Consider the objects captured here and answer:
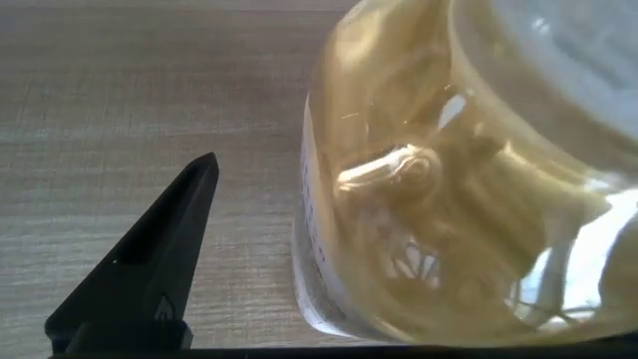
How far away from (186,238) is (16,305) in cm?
11.8

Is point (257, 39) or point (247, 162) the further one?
point (257, 39)

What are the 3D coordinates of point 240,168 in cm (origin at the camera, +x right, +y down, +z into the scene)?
(-4.4, -0.5, 18.2)

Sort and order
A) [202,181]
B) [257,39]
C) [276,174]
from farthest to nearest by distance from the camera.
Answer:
[257,39], [276,174], [202,181]

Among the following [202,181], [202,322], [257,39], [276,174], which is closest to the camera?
[202,181]

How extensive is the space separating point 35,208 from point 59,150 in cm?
3.4

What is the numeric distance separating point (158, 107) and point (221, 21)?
3.21 inches

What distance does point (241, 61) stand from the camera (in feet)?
0.70

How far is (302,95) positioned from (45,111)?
0.488ft

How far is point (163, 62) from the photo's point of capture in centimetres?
20.6

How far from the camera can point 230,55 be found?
215 millimetres

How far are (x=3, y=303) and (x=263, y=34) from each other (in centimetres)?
20.4

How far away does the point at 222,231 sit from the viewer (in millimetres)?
166

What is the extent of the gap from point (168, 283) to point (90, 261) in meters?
0.10

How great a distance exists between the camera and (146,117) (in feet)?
0.62

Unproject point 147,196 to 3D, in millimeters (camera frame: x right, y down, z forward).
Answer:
(-90, 11, 169)

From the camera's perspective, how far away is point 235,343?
0.488 ft

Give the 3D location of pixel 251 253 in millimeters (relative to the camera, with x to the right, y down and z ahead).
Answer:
(-34, 39, 163)

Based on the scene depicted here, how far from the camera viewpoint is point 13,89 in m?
0.19

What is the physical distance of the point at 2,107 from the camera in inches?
7.11

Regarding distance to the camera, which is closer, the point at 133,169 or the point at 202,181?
the point at 202,181

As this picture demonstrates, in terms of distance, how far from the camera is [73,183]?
0.17 metres
